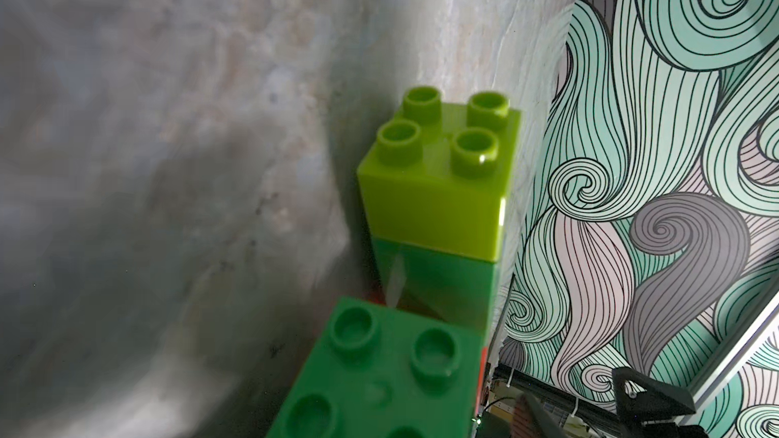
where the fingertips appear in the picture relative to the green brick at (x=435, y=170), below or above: below
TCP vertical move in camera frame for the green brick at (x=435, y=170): up
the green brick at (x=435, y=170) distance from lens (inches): 3
